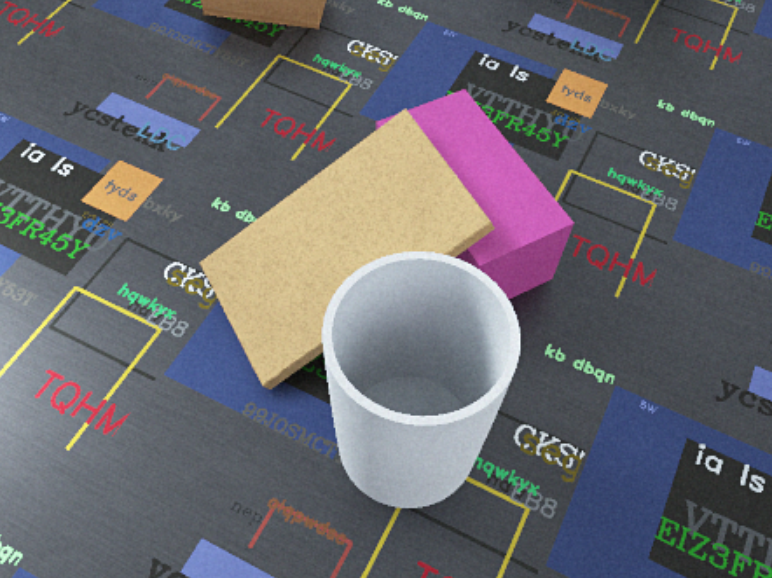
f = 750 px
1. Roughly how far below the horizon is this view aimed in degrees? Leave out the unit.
57
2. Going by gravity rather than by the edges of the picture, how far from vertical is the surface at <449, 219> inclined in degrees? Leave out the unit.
65
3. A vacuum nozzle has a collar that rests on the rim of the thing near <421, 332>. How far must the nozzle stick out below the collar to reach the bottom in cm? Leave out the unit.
7.8
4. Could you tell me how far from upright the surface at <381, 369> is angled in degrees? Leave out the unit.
2
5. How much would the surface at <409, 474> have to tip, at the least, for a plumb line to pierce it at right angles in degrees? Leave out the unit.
89
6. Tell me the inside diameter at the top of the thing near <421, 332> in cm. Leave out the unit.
5.1
